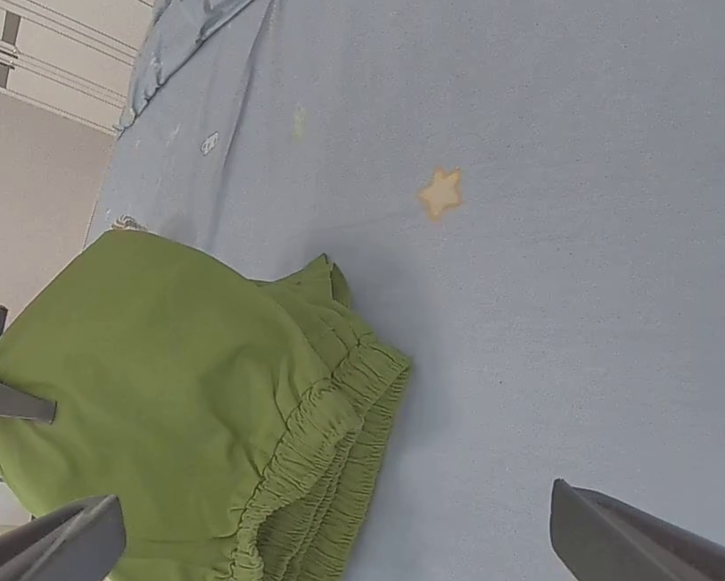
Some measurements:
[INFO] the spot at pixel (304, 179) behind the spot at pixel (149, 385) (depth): 16.5 centimeters
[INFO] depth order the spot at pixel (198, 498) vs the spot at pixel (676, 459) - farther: The spot at pixel (198, 498)
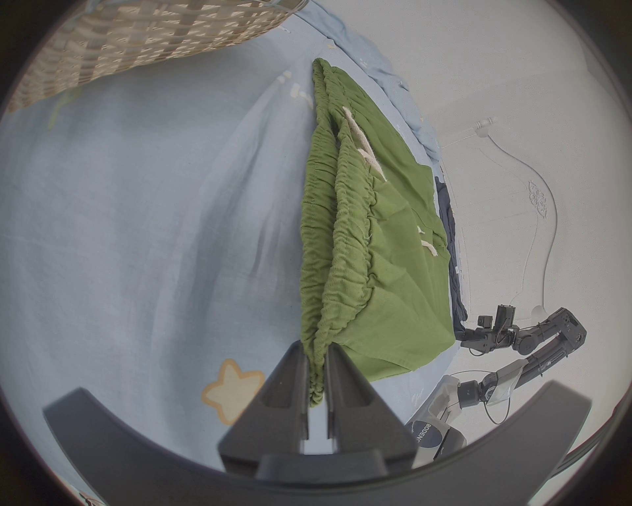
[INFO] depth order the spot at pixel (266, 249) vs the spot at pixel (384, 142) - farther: The spot at pixel (384, 142)
